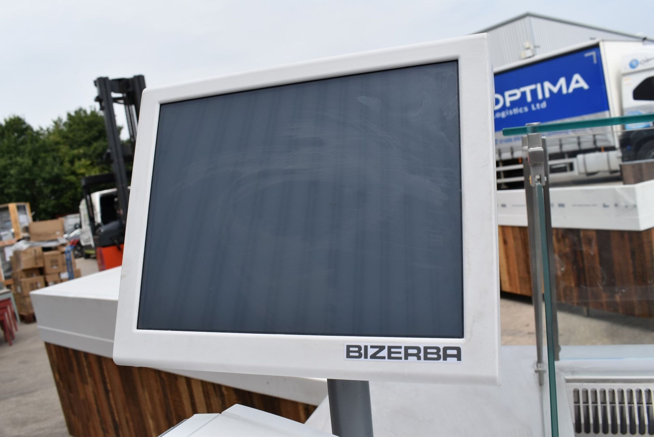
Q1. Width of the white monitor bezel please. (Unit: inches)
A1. The white monitor bezel: about 12.5 in.

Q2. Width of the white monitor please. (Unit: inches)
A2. The white monitor: about 14.5 in.

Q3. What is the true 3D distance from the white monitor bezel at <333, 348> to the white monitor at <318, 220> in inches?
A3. Estimated: 4.8 in.

